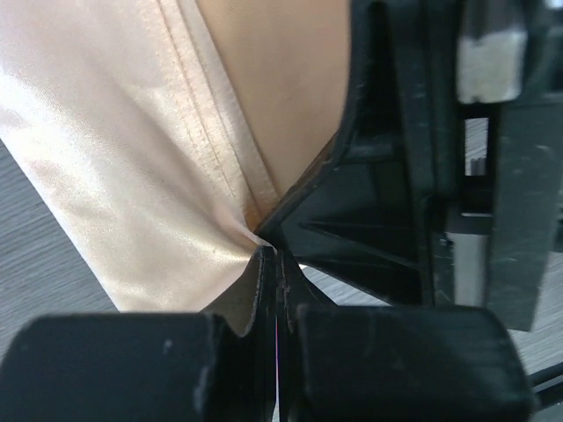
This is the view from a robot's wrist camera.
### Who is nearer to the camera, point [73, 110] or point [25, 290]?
point [73, 110]

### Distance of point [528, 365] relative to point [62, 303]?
roughly 29.4 cm

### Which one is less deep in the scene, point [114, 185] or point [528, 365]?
point [114, 185]

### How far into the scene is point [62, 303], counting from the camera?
roughly 16.8 cm

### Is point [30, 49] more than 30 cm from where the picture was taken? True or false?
false

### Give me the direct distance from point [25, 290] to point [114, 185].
roughly 7.3 cm

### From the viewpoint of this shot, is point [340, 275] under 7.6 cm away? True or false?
false

